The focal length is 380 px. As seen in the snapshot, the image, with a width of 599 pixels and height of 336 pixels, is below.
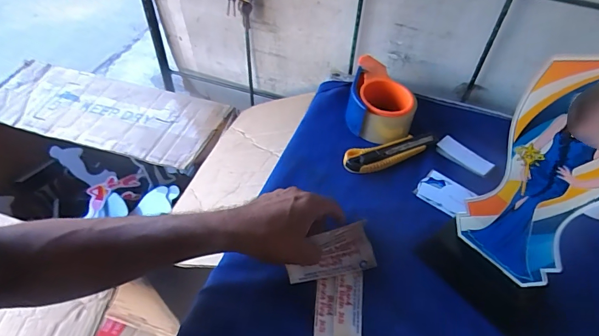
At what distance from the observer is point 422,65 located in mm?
652

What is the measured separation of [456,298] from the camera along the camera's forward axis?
0.406 meters

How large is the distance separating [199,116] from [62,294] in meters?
0.466

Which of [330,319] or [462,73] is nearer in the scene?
[330,319]

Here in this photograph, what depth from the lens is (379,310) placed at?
1.318 ft

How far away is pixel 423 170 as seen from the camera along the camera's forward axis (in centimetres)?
52.9

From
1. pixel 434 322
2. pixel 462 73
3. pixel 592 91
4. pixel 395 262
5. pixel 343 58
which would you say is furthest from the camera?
pixel 343 58

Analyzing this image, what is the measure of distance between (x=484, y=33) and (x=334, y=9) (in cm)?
24.6

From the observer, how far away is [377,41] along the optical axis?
26.15 inches

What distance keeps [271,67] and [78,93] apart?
1.363 feet

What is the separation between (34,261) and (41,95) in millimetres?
620

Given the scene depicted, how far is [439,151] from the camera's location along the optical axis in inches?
21.80

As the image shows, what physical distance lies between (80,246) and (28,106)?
1.994 feet

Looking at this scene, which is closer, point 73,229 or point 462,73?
point 73,229

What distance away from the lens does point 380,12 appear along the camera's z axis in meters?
0.612

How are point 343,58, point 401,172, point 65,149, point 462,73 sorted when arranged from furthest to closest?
1. point 65,149
2. point 343,58
3. point 462,73
4. point 401,172

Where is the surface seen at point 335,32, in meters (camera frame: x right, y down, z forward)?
(0.065, -0.242, 0.676)

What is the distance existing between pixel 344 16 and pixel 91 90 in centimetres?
56.2

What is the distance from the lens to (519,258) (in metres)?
0.371

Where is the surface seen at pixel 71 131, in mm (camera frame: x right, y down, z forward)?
(-442, -73, 773)

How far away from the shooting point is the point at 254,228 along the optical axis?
0.375 meters

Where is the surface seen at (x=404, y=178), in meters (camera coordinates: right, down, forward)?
(0.146, 0.015, 0.523)

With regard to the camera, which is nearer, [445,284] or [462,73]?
[445,284]
